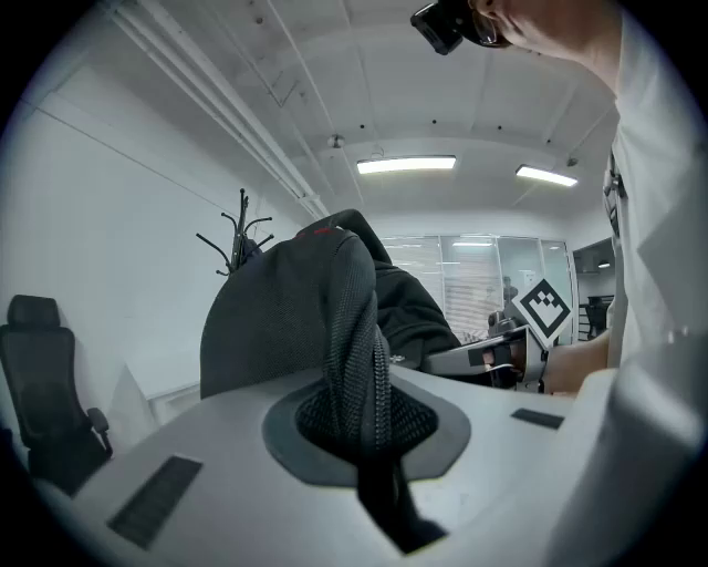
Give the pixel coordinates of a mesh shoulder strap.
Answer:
(358, 367)

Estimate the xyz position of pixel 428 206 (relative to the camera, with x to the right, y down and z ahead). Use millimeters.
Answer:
(1344, -1394, 2784)

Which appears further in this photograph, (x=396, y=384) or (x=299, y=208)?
(x=299, y=208)

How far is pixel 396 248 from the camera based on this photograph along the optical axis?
289.4 cm

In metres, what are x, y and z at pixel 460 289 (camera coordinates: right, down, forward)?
(1.799, 0.129, 2.588)

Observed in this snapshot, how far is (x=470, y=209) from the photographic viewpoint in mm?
2598

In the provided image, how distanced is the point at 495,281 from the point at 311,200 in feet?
11.110

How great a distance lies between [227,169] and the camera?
1.384 meters

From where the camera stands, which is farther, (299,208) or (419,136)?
(299,208)

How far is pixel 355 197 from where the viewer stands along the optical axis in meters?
3.057

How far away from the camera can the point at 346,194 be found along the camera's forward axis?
3.089 m

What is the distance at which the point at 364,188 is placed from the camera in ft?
9.481

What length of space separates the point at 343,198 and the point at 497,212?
9.853 ft

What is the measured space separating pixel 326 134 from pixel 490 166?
2830 mm

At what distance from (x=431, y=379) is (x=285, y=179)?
7.930 feet

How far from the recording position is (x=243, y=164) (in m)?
1.601

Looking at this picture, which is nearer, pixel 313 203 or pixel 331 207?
pixel 313 203

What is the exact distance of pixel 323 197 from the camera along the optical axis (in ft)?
10.065
